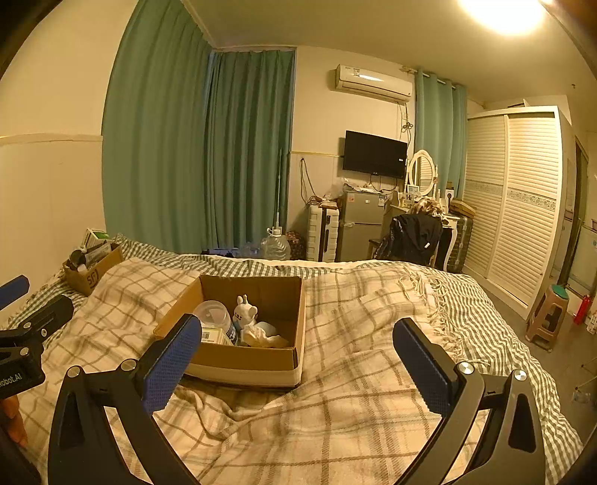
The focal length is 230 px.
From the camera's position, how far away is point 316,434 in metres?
0.179

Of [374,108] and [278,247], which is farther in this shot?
[374,108]

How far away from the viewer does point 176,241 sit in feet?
5.727

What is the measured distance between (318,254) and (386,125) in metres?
1.645

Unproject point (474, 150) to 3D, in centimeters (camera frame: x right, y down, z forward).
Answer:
(220.2, -124.3, 203.8)

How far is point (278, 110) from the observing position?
2.147 metres

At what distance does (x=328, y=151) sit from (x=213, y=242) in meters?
1.618

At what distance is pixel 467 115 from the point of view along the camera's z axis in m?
1.997

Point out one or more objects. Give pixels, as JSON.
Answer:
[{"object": "stool", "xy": [549, 311]}]

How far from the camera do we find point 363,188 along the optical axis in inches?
84.57

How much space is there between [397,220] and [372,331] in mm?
1271

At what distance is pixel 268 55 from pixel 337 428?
296.9 cm

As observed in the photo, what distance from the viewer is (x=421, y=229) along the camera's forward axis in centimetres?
137.5

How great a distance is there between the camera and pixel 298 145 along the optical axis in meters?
2.262

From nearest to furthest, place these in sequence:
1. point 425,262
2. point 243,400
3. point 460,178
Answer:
point 243,400
point 425,262
point 460,178

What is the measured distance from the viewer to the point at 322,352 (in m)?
0.373

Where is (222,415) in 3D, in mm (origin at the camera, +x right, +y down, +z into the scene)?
(-109, 237, 253)

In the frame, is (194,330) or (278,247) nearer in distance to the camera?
(194,330)
